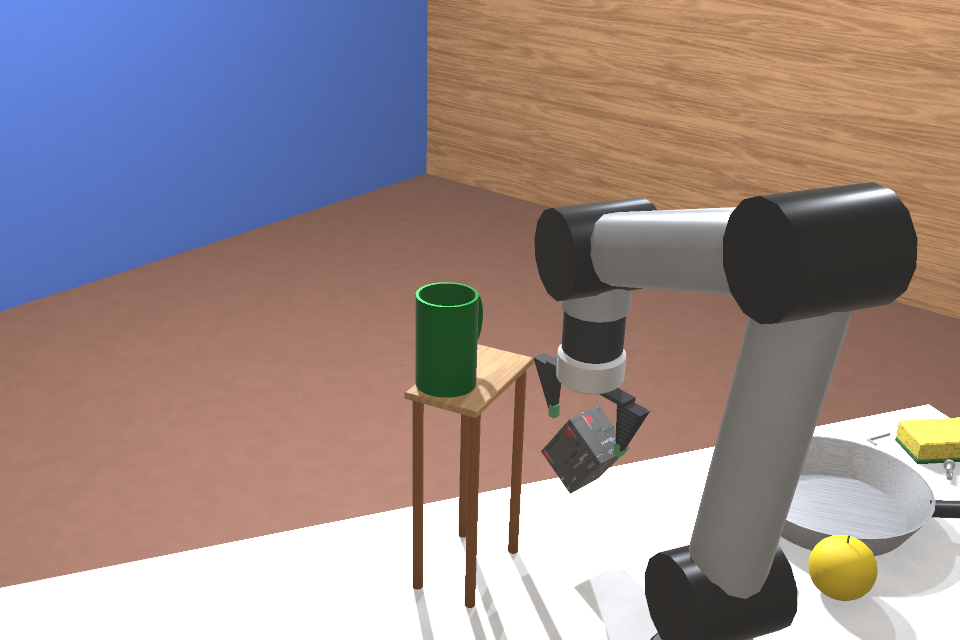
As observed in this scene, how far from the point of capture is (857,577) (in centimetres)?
124.0

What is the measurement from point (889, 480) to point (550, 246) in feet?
2.044

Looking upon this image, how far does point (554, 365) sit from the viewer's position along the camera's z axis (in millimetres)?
1308

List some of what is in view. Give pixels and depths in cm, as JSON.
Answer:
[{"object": "box", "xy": [582, 449], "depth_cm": 129.1}]

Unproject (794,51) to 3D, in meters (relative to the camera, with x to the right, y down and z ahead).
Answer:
(1.177, -1.005, 4.144)

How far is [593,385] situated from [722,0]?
3.386 m

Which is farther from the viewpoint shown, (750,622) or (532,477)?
(532,477)

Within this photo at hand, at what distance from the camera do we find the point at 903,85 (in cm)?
393.1

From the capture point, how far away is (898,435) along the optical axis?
63.06 inches

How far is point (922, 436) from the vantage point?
155.9 centimetres

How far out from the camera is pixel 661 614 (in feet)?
3.583

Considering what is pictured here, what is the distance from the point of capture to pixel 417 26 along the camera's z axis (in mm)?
5177

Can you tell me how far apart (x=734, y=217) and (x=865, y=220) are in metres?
0.100

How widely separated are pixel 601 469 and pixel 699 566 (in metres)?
0.285

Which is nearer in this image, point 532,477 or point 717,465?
point 717,465

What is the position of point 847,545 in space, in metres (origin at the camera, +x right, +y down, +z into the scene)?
(0.418, 0.256, 1.258)

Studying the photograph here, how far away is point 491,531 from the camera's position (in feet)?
4.539
